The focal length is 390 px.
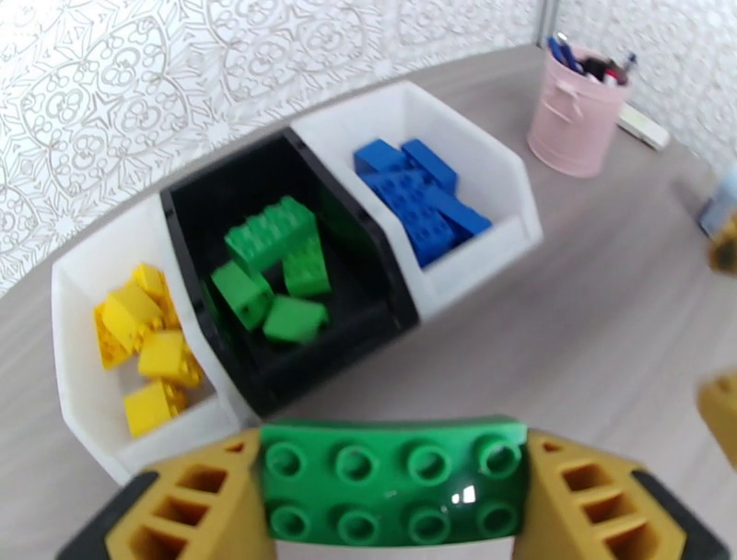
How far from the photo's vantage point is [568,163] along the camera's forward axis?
1.162 feet

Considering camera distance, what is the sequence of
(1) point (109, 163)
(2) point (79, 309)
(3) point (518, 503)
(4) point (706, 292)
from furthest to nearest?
(1) point (109, 163)
(4) point (706, 292)
(2) point (79, 309)
(3) point (518, 503)

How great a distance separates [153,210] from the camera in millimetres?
246

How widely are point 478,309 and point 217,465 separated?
238 millimetres

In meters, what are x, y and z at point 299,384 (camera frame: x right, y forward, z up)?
(-0.052, 0.220, -0.070)

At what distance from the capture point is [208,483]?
7.0 cm

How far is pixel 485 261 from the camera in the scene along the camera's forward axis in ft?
0.864

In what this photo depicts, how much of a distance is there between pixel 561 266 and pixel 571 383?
103mm

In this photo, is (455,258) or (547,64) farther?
(547,64)

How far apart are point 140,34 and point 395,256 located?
35.5 centimetres

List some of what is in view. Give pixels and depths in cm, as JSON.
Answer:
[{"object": "green brick", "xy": [395, 474], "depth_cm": 7.6}, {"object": "black bin", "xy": [313, 374], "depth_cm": 22.3}]

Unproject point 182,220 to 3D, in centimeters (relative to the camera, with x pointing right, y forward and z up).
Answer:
(-15.1, 25.5, 3.5)

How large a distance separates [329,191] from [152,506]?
0.726 feet

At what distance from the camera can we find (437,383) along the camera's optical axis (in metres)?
0.251

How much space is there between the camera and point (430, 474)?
7.5 centimetres

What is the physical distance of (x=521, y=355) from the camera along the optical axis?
0.853 feet

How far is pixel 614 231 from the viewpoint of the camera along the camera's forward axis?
0.322 m

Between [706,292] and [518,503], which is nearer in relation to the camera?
[518,503]
